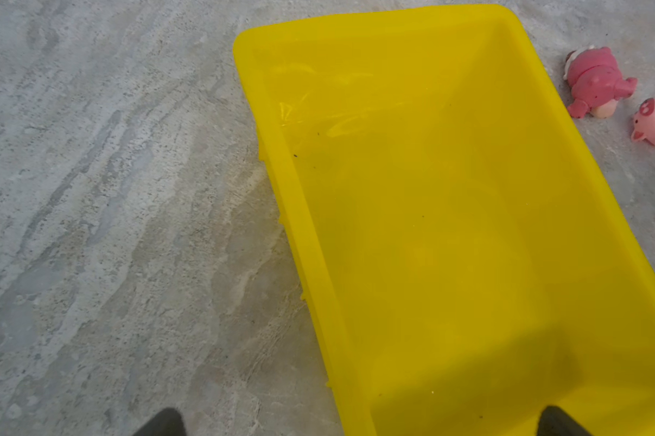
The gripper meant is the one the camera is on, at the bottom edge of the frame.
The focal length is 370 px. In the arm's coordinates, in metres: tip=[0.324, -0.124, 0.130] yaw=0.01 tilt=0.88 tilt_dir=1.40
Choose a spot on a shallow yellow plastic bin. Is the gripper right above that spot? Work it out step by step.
Shallow yellow plastic bin: at (487, 298)
Where the gripper would land: (333, 412)
Gap right in the image: about 0.112 m
Gap up in the image: about 0.055 m
Image right, in the arm's axes = (cos(yaw), sin(yaw)) = (cos(0.01), sin(0.01)) = (1.000, 0.010)
Image up, in the arm's axes = (-sin(yaw), cos(yaw)) = (-0.010, 1.000)
Move = gap right * image right + gap up * image up = 0.112 * (1.000, 0.010) + 0.055 * (-0.010, 1.000) = (0.111, 0.056) m
New position = tip + move = (0.324, -0.124) + (0.111, 0.056) = (0.435, -0.068) m
Distance to move = sqrt(0.111^2 + 0.056^2) = 0.124 m
Lined up (within 0.02 m)? 0.124 >= 0.02, so no
